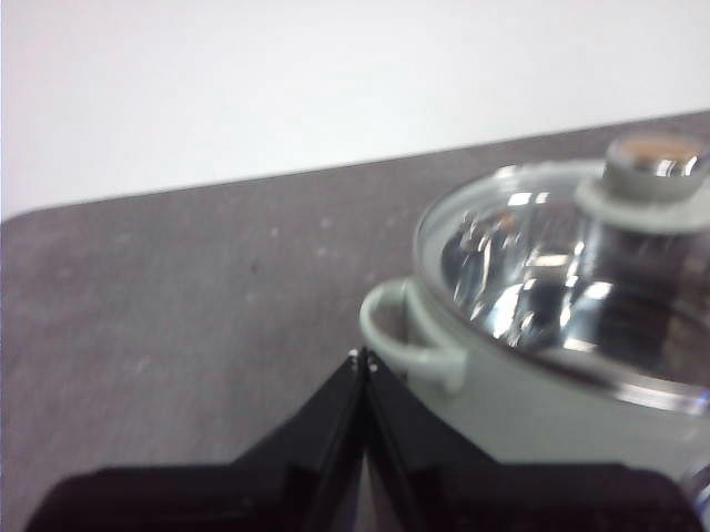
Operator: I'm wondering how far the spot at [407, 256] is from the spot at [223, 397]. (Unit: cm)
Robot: 24.8 cm
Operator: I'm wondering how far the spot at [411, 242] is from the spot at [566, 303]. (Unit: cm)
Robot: 23.1 cm
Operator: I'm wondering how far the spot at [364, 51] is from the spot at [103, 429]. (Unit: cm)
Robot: 59.4 cm
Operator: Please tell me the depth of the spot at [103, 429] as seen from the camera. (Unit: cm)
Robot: 37.7 cm
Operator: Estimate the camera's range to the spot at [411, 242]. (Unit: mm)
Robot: 578 mm
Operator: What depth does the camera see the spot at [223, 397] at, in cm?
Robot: 39.6 cm
